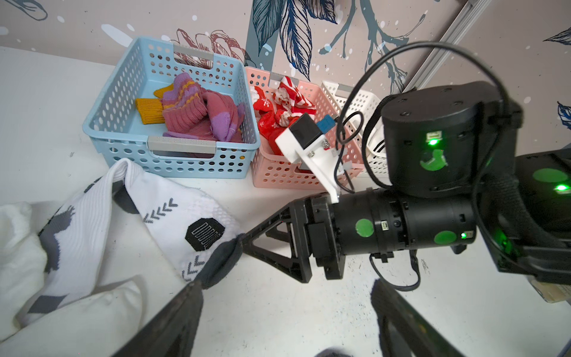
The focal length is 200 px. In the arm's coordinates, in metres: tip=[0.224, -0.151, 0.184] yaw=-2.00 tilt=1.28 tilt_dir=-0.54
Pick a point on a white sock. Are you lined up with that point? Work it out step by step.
White sock: pixel (189, 223)
Where the gripper would land if lowered vertically: (230, 344)
Offset right in the image ≈ -0.077 m
Offset up in the image ≈ 0.115 m
Image right, in the arm's axes = (cos(yaw), sin(yaw)) = (cos(-2.00), sin(-2.00)) = (-0.416, -0.909)
Image up, in the arm's axes = (-sin(yaw), cos(yaw)) = (0.909, -0.416)
Move = offset right * image right + offset up * image up = -0.077 * (-0.416, -0.909) + 0.115 * (0.909, -0.416) = (0.137, 0.022) m
Goal = tip + move = (0.224, -0.151) + (0.137, 0.022) = (0.361, -0.129) m
Length of the move = sqrt(0.137^2 + 0.022^2) = 0.139 m
Lined up (within 0.02 m)? 0.139 >= 0.02, so no
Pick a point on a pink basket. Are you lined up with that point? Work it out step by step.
Pink basket: pixel (274, 172)
Where the gripper would land if lowered vertically: (230, 344)
Offset right in the image ≈ 0.028 m
Offset up in the image ≈ 0.205 m
Image right, in the arm's axes = (cos(yaw), sin(yaw)) = (cos(-2.00), sin(-2.00)) = (-0.416, -0.909)
Image up, in the arm's axes = (-sin(yaw), cos(yaw)) = (0.909, -0.416)
Move = offset right * image right + offset up * image up = 0.028 * (-0.416, -0.909) + 0.205 * (0.909, -0.416) = (0.175, -0.111) m
Goal = tip + move = (0.224, -0.151) + (0.175, -0.111) = (0.399, -0.262) m
Length of the move = sqrt(0.175^2 + (-0.111)^2) = 0.207 m
Lined up (within 0.02 m)? 0.207 >= 0.02, so no
